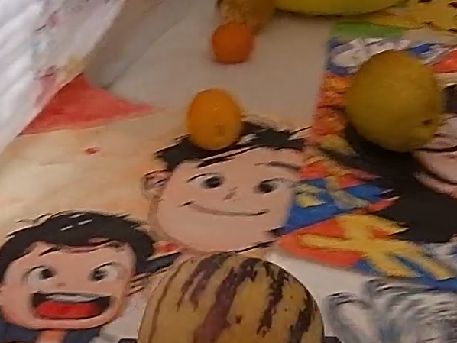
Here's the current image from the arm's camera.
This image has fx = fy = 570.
Q: Is the yellow-green fruit at (394,99) wider than what fits between fingers that open to 5 inches? (yes/no)
A: No.
Q: Horizontal centring check: should the yellow-green fruit at (394,99) move left or right, with the camera held still?
A: Left.
